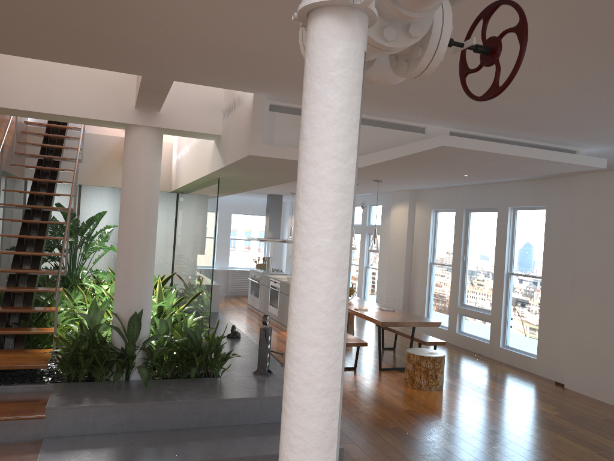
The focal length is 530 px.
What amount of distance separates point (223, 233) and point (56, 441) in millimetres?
10092

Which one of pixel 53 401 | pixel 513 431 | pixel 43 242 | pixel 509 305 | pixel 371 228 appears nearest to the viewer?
pixel 53 401

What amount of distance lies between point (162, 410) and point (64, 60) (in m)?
2.60

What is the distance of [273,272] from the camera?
37.1 feet

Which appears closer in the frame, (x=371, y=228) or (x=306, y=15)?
(x=306, y=15)

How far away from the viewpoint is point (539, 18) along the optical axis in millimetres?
2251

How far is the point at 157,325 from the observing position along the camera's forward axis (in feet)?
16.4

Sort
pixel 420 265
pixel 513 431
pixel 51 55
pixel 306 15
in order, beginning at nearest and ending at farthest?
pixel 306 15 < pixel 51 55 < pixel 513 431 < pixel 420 265

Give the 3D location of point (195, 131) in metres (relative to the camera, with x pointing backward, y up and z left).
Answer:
(-4.75, 0.89, 1.00)

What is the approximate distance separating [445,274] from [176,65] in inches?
290

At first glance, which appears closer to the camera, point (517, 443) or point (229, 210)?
point (517, 443)

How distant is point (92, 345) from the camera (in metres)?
4.67

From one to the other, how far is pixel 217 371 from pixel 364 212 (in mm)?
8273

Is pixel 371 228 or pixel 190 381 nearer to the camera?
pixel 190 381

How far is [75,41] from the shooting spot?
9.61ft

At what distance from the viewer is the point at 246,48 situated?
287cm

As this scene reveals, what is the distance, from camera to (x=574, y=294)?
263 inches

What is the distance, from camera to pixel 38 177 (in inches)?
261

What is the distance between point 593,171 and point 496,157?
2.40 m

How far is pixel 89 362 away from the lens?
14.5ft

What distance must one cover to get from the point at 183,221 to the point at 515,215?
503cm

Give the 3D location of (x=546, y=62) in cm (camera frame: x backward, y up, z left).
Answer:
(-277, 88, -125)

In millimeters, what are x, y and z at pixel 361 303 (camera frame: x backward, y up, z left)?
(-8271, -1133, -844)
